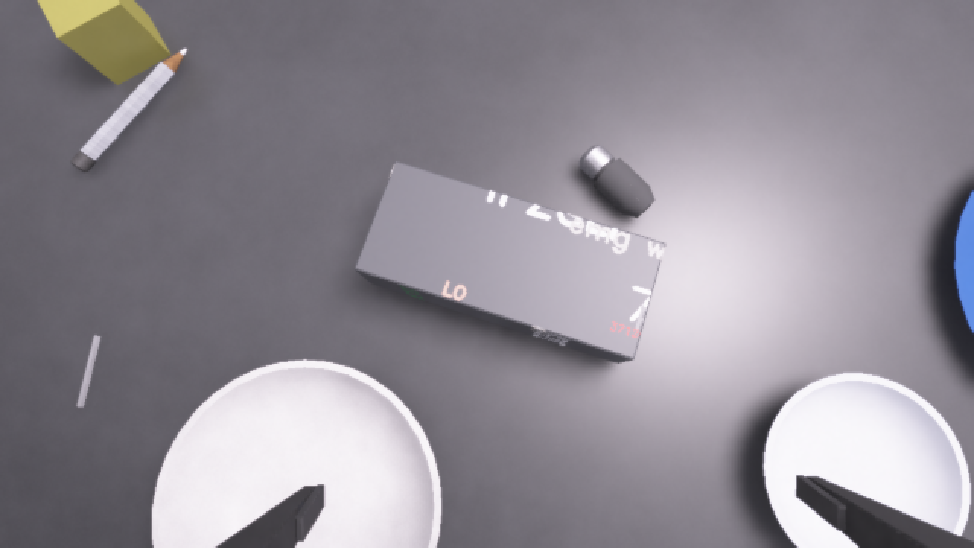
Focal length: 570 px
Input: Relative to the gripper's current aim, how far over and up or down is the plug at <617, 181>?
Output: Right by 4.8 cm / up by 8.7 cm.
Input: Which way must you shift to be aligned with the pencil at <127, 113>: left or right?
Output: Left.
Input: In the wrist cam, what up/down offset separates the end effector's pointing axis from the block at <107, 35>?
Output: Up by 16.1 cm.
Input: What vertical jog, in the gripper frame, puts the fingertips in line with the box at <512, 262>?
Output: Up by 4.8 cm.
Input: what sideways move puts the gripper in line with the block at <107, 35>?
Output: Left by 20.7 cm.
